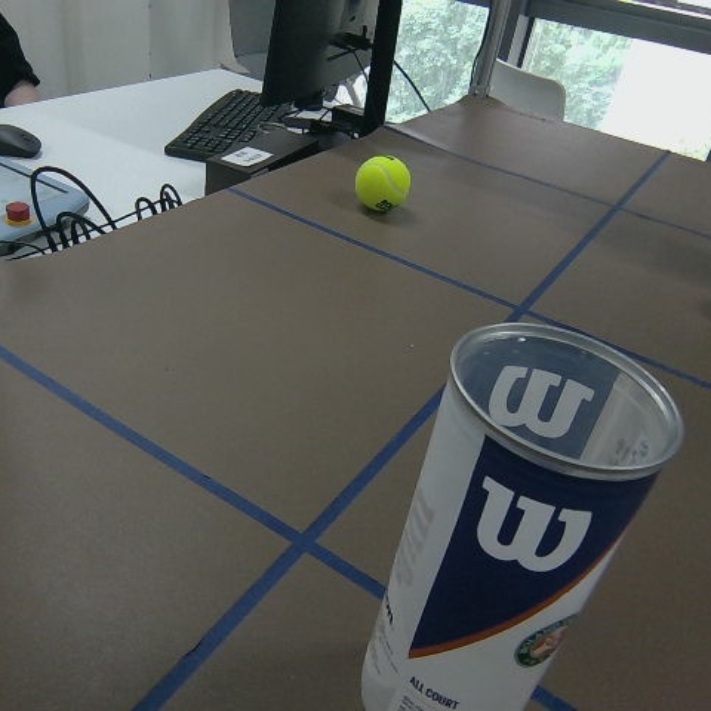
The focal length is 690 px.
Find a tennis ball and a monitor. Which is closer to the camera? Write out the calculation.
Tennis ball: pixel (384, 181), depth ≈ 83.5 cm
Monitor: pixel (325, 40), depth ≈ 116.3 cm
Comparison: 83.5 < 116.3
Closer: tennis ball
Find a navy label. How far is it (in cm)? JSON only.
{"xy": [535, 526], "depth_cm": 22.0}
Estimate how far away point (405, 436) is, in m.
0.525
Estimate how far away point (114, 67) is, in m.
2.379
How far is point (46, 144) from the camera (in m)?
1.199
